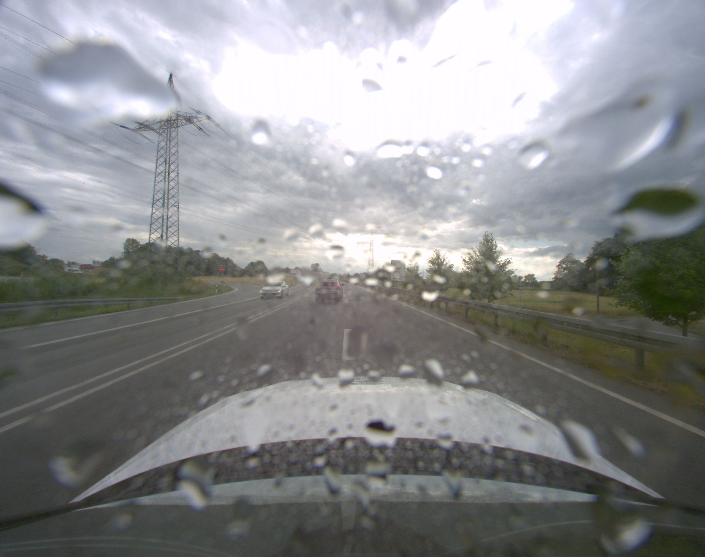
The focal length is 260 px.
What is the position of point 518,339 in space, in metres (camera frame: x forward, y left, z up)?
(6.50, -3.97, -1.53)

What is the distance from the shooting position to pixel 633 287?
26.9ft

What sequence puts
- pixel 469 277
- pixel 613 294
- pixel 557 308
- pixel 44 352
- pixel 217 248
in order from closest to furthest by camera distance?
pixel 44 352 < pixel 613 294 < pixel 469 277 < pixel 557 308 < pixel 217 248

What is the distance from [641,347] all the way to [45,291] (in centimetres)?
2990

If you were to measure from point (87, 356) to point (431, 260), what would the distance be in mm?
26893

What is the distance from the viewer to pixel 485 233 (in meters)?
17.8

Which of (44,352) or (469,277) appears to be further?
(469,277)

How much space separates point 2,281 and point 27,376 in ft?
73.7

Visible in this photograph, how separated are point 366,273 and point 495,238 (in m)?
14.7

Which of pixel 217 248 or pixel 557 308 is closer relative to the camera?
pixel 557 308

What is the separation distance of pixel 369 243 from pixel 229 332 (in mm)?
22811

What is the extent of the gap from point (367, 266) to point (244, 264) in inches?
823

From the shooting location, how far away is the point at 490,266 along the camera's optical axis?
17.5 metres

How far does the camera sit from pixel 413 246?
29.0m

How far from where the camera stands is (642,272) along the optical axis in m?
8.29

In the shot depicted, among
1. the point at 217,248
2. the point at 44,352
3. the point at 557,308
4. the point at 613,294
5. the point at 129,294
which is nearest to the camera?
the point at 44,352

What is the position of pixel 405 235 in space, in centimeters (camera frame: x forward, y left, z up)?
(2906, -535, 453)

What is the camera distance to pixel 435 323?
8863 mm

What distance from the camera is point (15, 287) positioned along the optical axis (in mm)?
17530

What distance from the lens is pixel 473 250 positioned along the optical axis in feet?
58.4

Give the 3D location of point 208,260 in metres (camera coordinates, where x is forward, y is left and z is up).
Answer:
(37.99, 21.42, 2.31)

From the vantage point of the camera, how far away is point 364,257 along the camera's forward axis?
29477mm

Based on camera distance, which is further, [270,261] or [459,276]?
[270,261]
